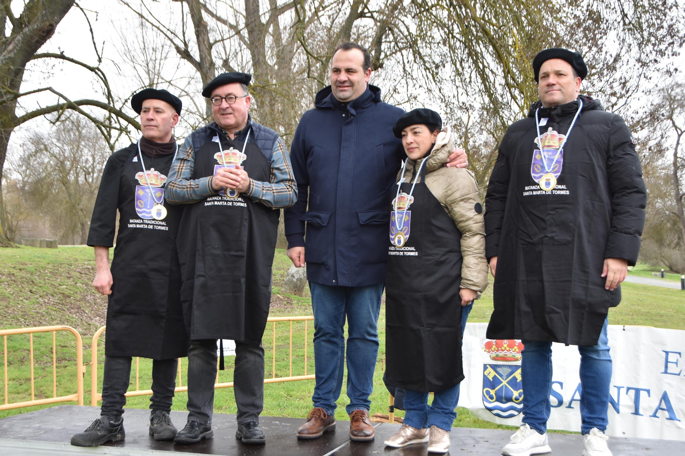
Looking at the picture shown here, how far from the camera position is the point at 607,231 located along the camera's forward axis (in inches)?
114

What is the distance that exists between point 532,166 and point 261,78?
8.68m

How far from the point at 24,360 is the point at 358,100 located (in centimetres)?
894

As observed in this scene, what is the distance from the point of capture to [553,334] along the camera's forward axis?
2842 millimetres

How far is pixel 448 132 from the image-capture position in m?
3.25

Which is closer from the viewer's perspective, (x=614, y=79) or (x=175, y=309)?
(x=175, y=309)

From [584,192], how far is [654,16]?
6502mm

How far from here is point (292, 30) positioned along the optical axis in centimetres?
1176

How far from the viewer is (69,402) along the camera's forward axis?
7.29 meters

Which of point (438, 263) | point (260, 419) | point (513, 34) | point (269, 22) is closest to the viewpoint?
point (438, 263)

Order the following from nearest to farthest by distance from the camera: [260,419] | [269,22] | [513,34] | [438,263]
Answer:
[438,263], [260,419], [513,34], [269,22]

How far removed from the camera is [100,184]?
351 centimetres

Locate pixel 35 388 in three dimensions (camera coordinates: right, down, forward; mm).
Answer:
(-4250, 2232, 8145)

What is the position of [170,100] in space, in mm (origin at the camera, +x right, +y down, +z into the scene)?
(-1019, -761, 3474)

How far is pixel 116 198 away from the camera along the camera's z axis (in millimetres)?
3409

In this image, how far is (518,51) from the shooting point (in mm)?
7016

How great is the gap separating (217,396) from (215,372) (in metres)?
4.75

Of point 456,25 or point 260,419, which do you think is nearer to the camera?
point 260,419

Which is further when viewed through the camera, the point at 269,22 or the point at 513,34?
the point at 269,22

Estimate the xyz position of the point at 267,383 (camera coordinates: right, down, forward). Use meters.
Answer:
(-0.97, 2.01, 7.58)

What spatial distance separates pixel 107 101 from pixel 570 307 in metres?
7.50

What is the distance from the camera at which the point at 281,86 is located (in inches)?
419

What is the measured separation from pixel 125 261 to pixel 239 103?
43.8 inches
